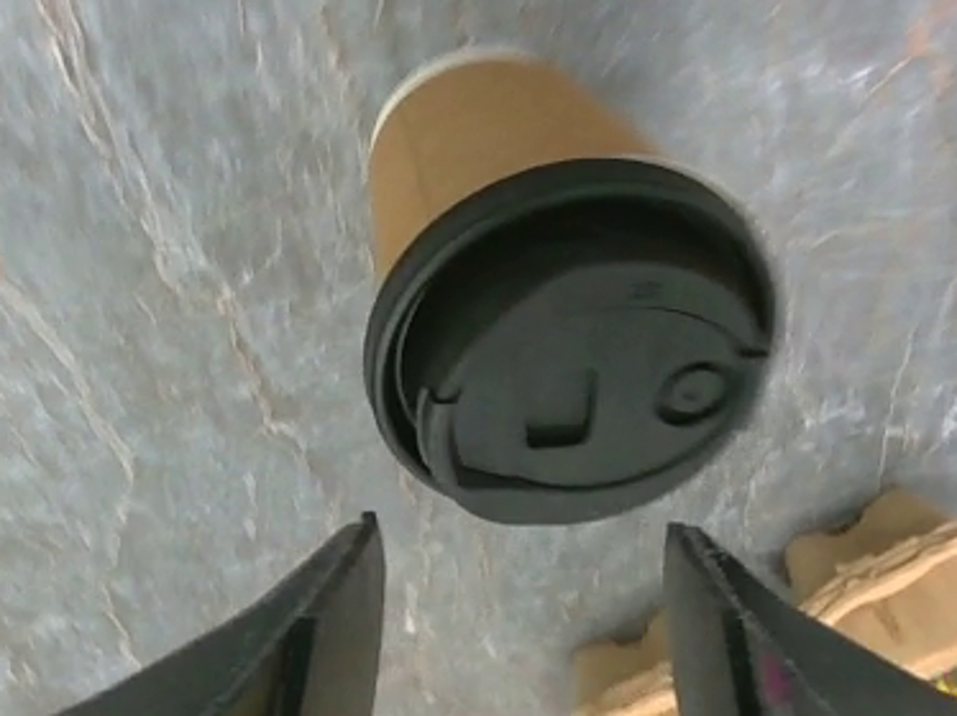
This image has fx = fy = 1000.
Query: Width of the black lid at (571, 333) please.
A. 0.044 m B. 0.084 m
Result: B. 0.084 m
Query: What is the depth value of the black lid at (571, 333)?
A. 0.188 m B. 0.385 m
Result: A. 0.188 m
